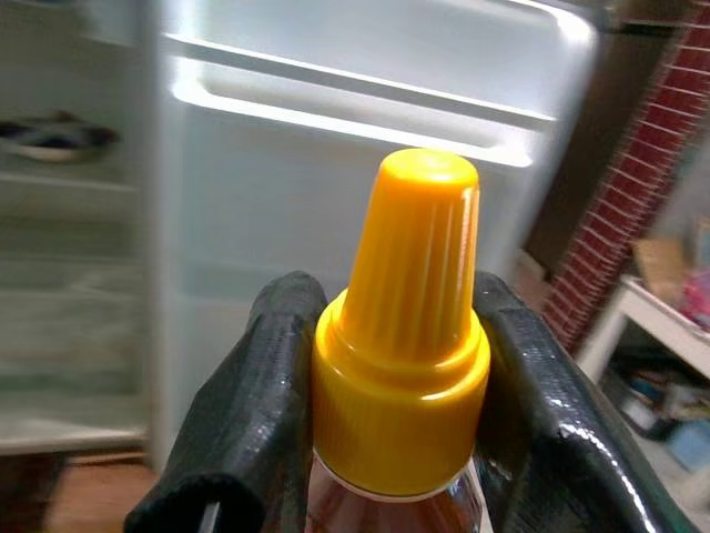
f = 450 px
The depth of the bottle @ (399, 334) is 6.3 centimeters.
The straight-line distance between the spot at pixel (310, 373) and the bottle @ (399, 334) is 1.7 centimeters.
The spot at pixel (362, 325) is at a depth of 6.6 centimeters.
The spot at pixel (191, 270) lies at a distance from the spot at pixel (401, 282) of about 44.6 centimeters.
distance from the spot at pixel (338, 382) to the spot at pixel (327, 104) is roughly 36.1 centimeters
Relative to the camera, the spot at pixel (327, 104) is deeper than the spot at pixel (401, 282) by 33.1 centimeters.
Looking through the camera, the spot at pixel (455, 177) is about 6.0 centimeters away.
